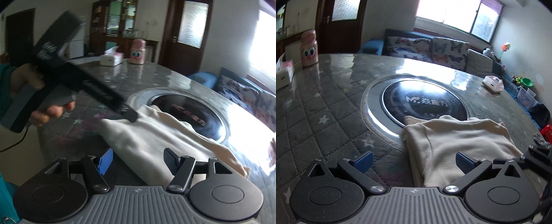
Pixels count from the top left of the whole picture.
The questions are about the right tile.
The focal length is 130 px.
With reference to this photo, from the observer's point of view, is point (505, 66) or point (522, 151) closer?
point (522, 151)

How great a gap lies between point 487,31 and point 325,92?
3588 mm

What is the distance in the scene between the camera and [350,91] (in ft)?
0.955

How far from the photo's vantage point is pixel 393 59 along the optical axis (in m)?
0.527

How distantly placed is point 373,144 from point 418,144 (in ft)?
0.240

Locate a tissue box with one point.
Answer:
[283, 74]

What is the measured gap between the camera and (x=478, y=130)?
0.261 meters

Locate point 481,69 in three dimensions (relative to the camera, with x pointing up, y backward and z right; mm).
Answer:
(890, -1873, 1160)

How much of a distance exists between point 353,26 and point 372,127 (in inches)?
85.98

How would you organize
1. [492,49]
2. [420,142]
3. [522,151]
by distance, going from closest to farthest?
1. [420,142]
2. [522,151]
3. [492,49]

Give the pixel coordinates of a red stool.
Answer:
(547, 130)

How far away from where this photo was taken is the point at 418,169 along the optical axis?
175 mm

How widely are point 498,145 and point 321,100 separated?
41.5 cm

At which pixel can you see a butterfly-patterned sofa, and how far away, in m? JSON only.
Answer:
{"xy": [431, 50], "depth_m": 1.678}

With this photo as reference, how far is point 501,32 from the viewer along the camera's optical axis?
78.34 inches

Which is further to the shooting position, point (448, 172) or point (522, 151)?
point (522, 151)

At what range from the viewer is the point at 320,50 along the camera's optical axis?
153.6cm

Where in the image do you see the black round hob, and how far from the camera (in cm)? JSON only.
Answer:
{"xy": [424, 103], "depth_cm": 32.8}

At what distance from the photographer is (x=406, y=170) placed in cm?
18.2

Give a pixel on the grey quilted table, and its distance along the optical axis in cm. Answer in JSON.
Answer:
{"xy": [319, 103], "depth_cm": 23.5}

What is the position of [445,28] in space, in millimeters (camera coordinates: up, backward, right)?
(1929, -2119, 643)

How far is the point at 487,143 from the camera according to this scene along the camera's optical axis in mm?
228

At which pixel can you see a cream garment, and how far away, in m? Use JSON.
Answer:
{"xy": [457, 138], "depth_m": 0.228}
